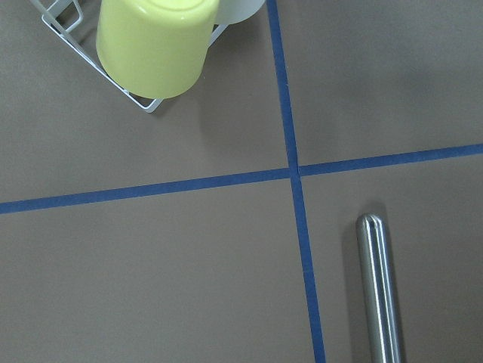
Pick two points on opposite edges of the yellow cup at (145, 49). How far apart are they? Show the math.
True span ~ 7.6 cm
Endpoints: (96, 49), (207, 49)
Span in pixels = 207 - 96 = 111 px
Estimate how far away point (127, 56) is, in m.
0.21
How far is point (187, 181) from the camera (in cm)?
32.8
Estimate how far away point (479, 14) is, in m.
0.35
